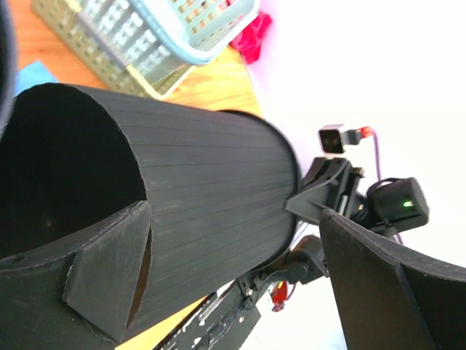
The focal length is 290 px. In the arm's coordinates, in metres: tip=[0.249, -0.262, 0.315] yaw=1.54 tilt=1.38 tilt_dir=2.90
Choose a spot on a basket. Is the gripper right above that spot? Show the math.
Basket: pixel (141, 45)
Going straight down, the gripper lands at: (53, 259)
Error right in the image ~ -0.001 m
Error up in the image ~ 0.254 m
Image right, in the arm's axes = (cos(yaw), sin(yaw)) = (cos(1.54), sin(1.54)) = (0.031, 1.000)
Image up, in the arm's axes = (-sin(yaw), cos(yaw)) = (-1.000, 0.031)
Move = error right * image right + error up * image up = -0.001 * (0.031, 1.000) + 0.254 * (-1.000, 0.031) = (-0.254, 0.007) m
Goal = tip + move = (0.249, -0.262) + (-0.254, 0.007) = (-0.005, -0.255) m
Length of the move = sqrt((-0.254)**2 + 0.007**2) = 0.254 m
Lined up (within 0.02 m)? 0.254 >= 0.02, so no
